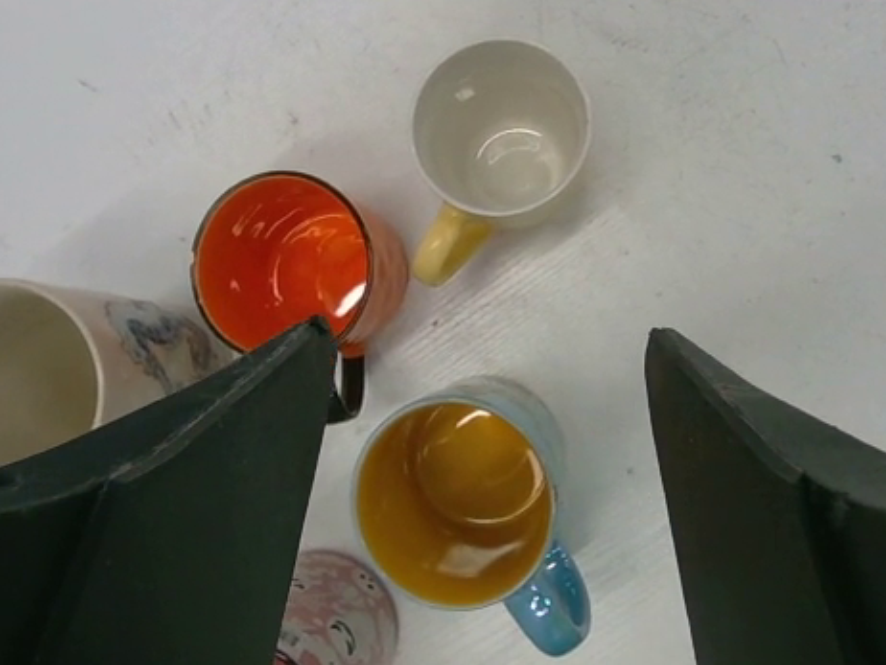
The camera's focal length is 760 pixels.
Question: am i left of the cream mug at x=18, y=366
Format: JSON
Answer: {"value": false}

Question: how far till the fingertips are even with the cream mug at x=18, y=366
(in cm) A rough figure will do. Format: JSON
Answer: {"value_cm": 10}

